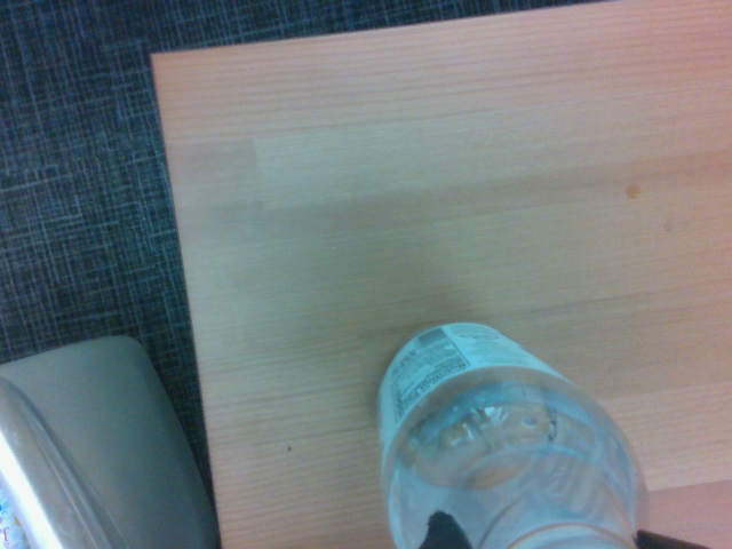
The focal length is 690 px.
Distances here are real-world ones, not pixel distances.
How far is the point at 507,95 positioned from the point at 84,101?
0.605 meters

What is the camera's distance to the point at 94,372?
1.947ft

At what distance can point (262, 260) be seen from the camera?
0.987 ft

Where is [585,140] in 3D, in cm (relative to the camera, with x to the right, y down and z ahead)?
(9.5, -5.6, 30.4)

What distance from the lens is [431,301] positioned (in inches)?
12.03

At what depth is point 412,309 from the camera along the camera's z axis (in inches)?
12.02

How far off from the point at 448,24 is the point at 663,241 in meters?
0.134

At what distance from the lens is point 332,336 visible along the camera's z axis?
304 mm

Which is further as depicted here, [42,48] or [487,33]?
[42,48]

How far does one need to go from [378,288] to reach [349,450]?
0.072 m

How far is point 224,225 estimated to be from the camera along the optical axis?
11.78 inches

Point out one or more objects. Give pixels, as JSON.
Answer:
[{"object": "bottle", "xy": [503, 447]}]

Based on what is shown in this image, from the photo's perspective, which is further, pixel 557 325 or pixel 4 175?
pixel 4 175

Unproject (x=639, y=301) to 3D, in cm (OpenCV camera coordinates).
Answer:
(12.0, 1.5, 30.9)

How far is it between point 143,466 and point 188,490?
0.135 meters

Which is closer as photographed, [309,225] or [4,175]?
[309,225]

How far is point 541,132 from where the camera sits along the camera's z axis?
303 millimetres

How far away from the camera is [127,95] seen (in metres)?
0.770
